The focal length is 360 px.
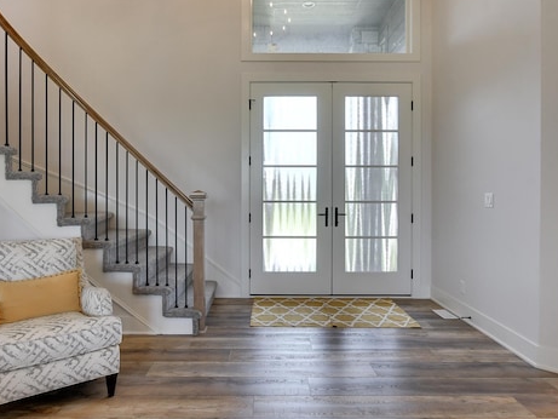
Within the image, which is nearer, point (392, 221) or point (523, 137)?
point (523, 137)

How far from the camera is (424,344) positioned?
2946 millimetres

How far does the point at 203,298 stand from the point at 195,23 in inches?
117

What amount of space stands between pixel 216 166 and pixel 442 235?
2.58 m

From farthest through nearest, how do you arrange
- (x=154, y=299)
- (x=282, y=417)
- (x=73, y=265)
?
(x=154, y=299)
(x=73, y=265)
(x=282, y=417)

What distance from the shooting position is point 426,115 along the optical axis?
4097 mm

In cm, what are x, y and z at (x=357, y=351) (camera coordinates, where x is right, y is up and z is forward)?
(59, -108, 279)

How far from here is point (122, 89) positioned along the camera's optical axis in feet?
12.8

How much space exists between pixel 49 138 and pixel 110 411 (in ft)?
10.2

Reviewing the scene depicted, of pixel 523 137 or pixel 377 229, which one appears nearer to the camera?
pixel 523 137

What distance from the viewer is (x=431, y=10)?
158 inches

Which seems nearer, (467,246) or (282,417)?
(282,417)

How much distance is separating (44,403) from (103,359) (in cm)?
42

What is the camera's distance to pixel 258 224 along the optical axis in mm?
4053

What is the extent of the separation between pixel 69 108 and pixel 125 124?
641 mm

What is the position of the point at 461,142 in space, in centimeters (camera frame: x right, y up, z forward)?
(176, 66, 352)

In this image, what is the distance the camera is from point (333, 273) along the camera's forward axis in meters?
4.11

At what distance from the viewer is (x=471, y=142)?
3353mm

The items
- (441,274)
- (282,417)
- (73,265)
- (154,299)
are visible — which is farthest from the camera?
(441,274)

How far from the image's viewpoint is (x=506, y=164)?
9.47 ft

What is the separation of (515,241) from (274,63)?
288cm

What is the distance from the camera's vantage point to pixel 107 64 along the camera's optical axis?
3.87m

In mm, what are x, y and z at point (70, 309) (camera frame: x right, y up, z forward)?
(-1362, -650, 2306)
